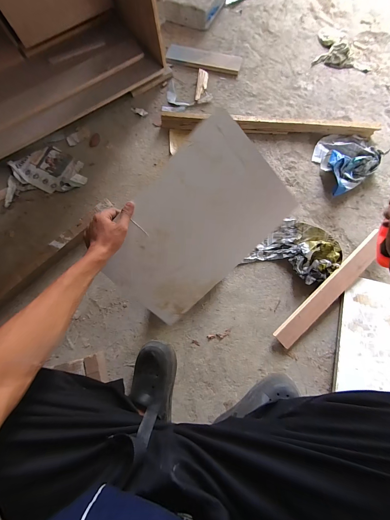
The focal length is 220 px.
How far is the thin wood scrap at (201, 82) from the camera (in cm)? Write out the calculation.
Edges: (202, 69), (197, 101)
Real size: about 13.6 cm
Size in pixels = sqrt((202 - 197)^2 + (101 - 69)^2) = 32 px
Distance from the camera = focal length * real size / size in pixels = 220 * 13.6 / 32 = 93.5 cm
